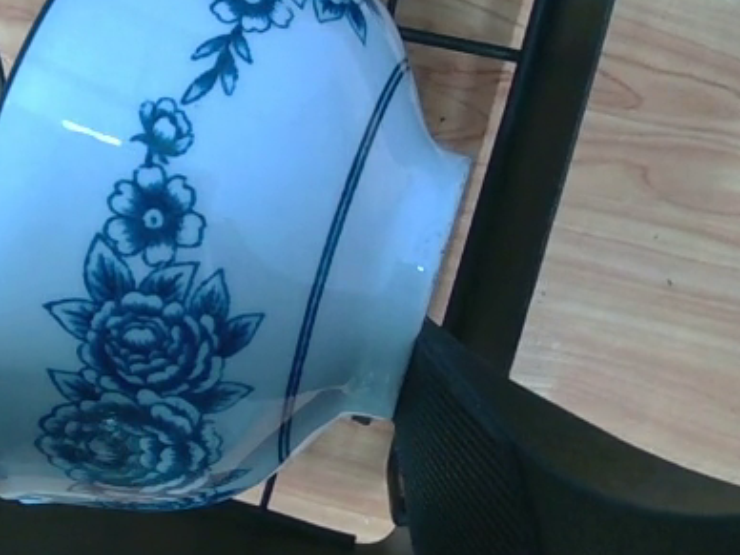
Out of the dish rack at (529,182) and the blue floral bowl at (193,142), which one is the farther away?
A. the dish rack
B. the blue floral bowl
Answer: A
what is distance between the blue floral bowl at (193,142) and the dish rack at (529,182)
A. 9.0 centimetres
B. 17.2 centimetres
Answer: A
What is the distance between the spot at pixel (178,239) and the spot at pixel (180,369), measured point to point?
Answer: 1.6 centimetres
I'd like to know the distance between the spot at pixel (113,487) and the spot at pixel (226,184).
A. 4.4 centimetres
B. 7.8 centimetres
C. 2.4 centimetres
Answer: A
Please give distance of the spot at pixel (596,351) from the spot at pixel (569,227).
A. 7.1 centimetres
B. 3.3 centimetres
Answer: B
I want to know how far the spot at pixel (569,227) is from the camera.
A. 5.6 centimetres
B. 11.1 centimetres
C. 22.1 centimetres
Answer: C
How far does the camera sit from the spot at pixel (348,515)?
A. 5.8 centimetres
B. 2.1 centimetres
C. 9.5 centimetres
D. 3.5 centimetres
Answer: C
